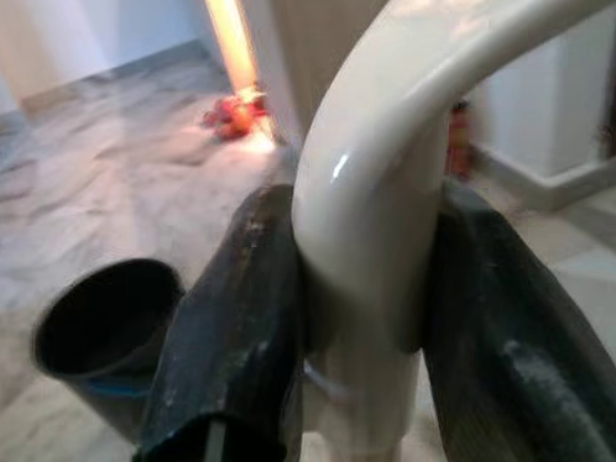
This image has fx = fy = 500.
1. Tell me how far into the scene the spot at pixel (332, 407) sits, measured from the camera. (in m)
0.096 meters or so.
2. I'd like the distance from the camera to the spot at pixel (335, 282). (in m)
Maybe 0.071 meters.
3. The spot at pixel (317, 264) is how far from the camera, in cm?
It's about 7.1 centimeters away.
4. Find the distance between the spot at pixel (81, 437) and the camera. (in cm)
Maybe 102.3 centimeters.
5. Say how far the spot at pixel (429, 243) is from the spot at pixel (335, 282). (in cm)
Roughly 1.4 centimeters.
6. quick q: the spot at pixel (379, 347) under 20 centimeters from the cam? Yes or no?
Yes.
